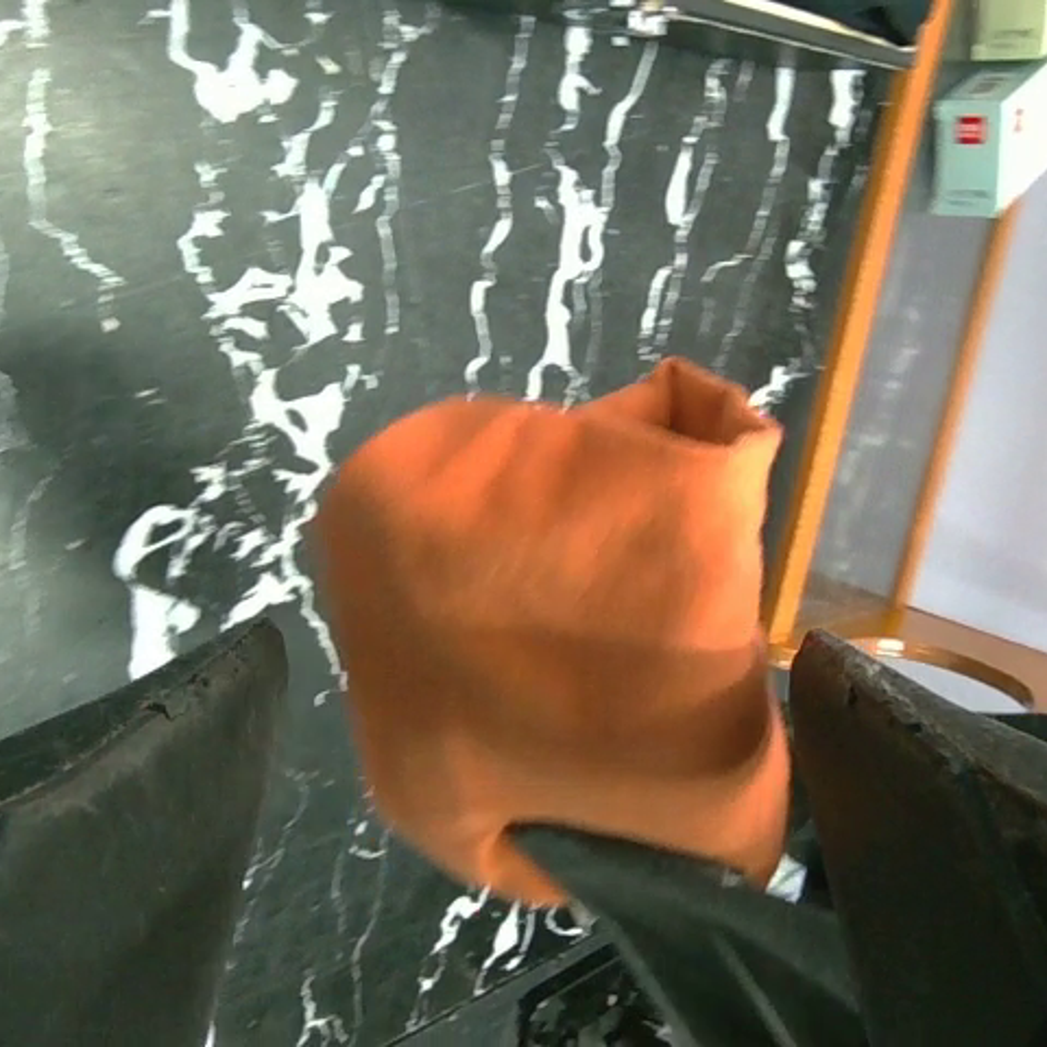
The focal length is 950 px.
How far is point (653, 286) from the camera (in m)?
0.354
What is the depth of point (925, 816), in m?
0.097
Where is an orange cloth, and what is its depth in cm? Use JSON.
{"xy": [537, 533], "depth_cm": 11.8}
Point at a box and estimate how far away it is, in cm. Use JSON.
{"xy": [1006, 118], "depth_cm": 43.4}
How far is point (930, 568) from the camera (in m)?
0.629
